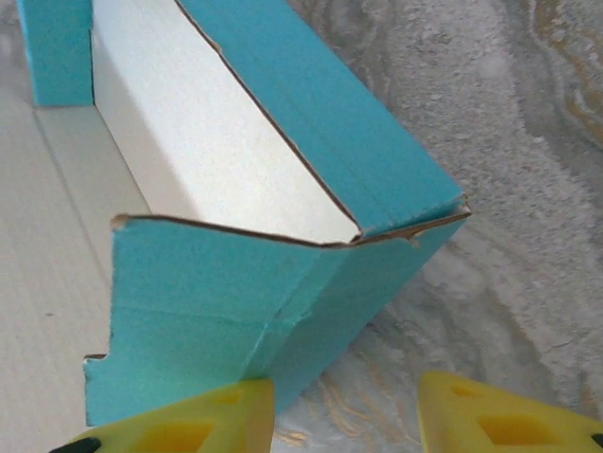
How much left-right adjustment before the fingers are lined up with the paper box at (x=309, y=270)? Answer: 0.006 meters to the left
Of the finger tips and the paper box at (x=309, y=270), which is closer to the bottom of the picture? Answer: the finger tips
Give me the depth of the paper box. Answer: 0.067 meters
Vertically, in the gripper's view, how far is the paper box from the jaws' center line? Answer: 0.038 meters up
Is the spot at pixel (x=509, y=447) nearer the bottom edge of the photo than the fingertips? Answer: yes
